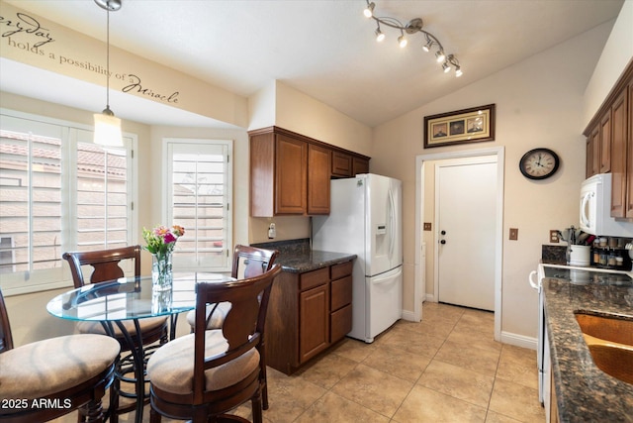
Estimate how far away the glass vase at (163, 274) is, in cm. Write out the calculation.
Opposite edges: (161, 253), (162, 291)
True size ≈ 24.3 cm
Size in pixels = √((162 − 161)² + (291 − 253)²) = 38 px
Focal length ≈ 290 px
Distance = focal length × true size / size in pixels = 290 × 24.3 / 38 = 185.4 cm
